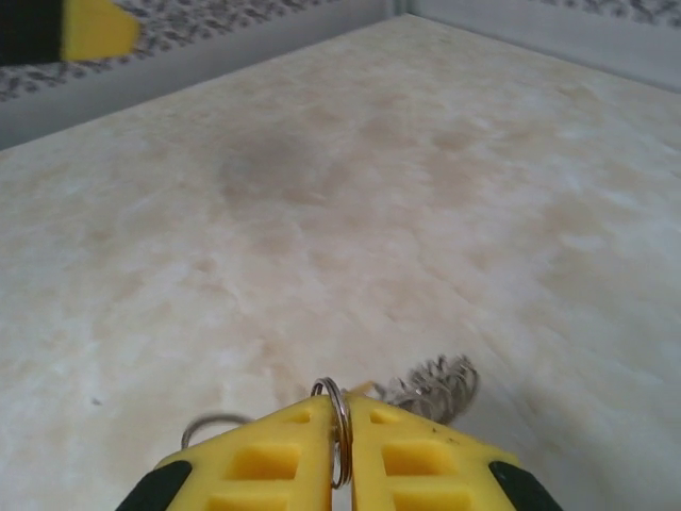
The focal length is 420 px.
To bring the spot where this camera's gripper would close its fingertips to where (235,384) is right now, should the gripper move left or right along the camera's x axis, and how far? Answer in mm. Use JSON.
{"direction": "left", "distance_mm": 59}

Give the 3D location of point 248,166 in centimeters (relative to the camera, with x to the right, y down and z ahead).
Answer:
(-8.8, -8.9, 39.8)

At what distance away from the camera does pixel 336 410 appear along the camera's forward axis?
0.084 m

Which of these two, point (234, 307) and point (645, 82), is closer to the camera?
point (234, 307)

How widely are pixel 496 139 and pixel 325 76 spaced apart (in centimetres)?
25.9

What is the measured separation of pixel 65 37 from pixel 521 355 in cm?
27.2

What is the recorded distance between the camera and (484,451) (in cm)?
6.6

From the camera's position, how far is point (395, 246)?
11.53 inches

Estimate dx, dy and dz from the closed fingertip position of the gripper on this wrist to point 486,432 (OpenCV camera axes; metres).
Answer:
(0.068, 0.046, 0.103)

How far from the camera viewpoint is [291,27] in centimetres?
64.8

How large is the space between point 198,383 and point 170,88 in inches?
20.58

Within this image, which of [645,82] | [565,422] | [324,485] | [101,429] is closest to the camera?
[324,485]

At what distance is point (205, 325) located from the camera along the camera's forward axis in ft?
0.874

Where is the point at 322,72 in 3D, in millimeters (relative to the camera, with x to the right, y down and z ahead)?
(-23, -241, 538)

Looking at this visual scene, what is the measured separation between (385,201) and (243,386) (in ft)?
0.580

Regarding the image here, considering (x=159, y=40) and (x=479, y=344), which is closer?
(x=479, y=344)

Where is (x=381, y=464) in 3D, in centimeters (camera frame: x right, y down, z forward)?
(0.6, 3.1, 6.4)

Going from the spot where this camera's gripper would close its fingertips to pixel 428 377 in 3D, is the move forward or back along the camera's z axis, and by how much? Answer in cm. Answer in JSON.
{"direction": "forward", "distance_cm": 12.4}

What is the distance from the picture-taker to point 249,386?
231mm

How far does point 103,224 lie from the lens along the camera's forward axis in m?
0.365

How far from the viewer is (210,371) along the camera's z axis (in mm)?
242

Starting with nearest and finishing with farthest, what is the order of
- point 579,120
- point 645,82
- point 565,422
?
point 565,422 < point 579,120 < point 645,82

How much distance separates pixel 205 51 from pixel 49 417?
54.6 cm

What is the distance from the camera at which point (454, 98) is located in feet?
1.430

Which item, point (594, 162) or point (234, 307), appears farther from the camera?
point (594, 162)

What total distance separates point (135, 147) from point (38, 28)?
0.974 feet

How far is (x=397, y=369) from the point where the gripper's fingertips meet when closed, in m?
0.138
